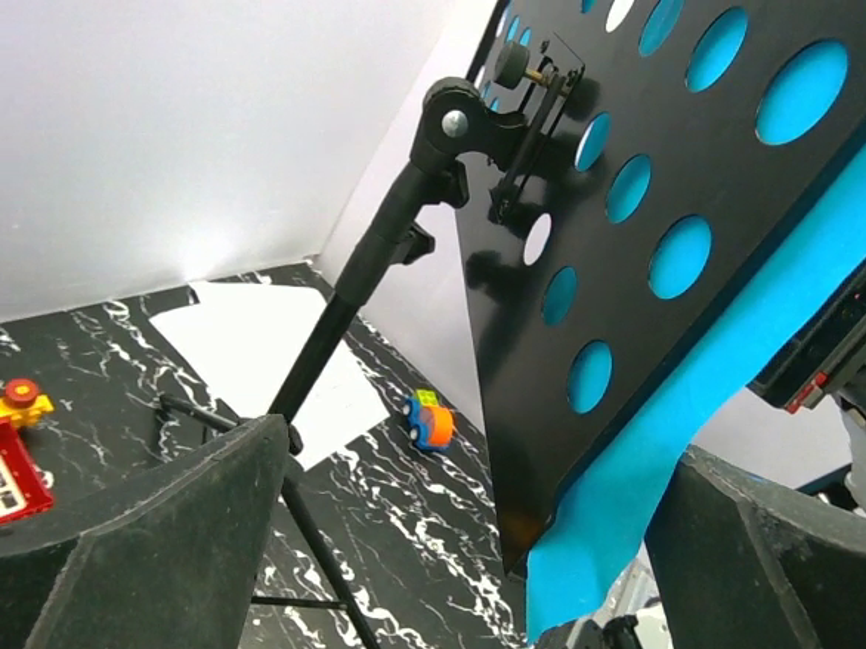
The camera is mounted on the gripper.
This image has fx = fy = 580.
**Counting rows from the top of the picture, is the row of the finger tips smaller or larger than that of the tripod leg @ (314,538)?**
The row number is smaller for the finger tips.

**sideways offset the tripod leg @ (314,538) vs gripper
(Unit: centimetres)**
12.1 centimetres left, approximately.

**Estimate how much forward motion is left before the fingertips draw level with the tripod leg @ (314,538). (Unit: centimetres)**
11.0 centimetres along the approach axis.

